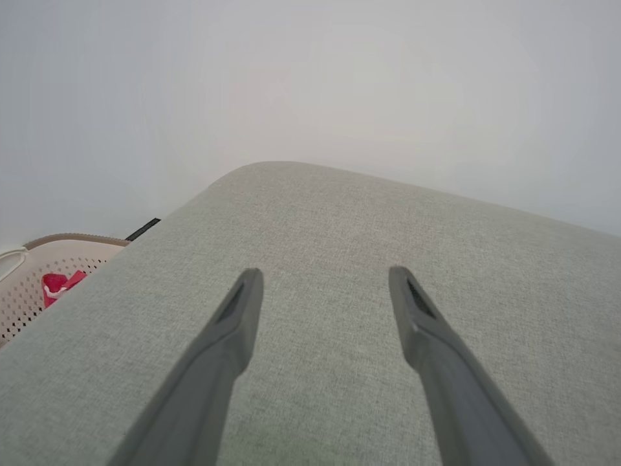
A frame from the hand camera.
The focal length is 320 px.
Operator: Camera-to-pale perforated basket near (10, 285) range?
Robot: 57.6 cm
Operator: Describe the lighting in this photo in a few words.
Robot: Soft, even and fairly dim
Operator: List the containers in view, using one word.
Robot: Basket
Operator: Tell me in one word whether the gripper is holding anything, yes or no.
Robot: No
Operator: What's the distance to pixel (252, 247) from the camera position?
Robot: 26.9 cm
